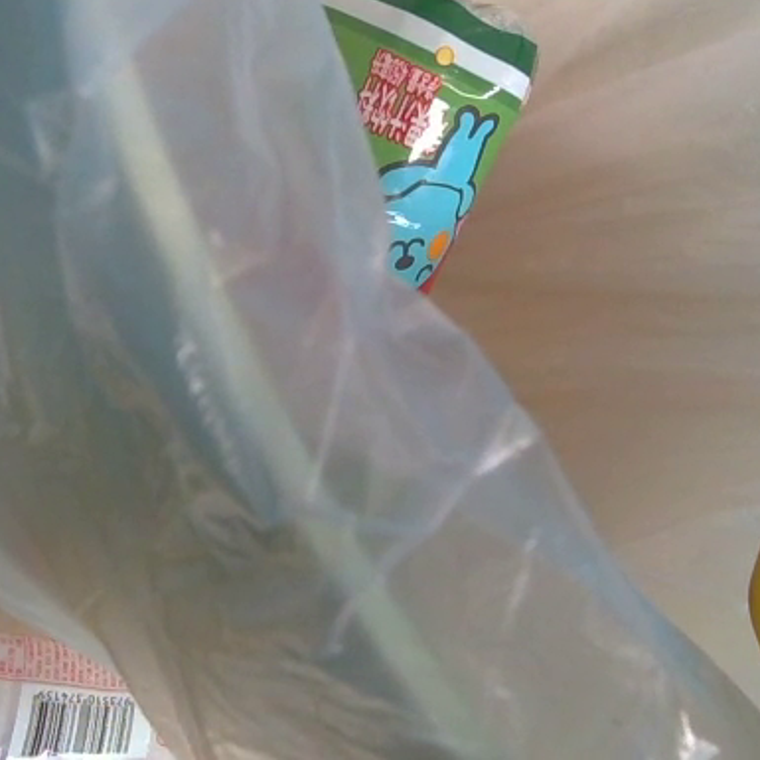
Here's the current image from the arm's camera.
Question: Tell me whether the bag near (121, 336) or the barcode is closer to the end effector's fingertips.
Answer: The bag

